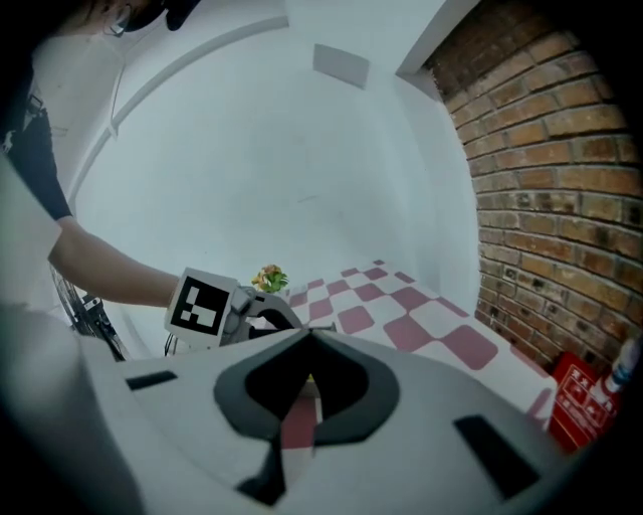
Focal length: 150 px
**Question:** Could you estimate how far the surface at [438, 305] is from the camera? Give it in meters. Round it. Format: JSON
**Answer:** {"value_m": 0.26}

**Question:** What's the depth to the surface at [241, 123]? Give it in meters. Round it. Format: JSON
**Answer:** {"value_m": 0.43}

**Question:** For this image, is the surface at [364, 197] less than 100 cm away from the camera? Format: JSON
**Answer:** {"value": true}

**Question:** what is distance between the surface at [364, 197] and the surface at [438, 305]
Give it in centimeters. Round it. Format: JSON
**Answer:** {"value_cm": 42}

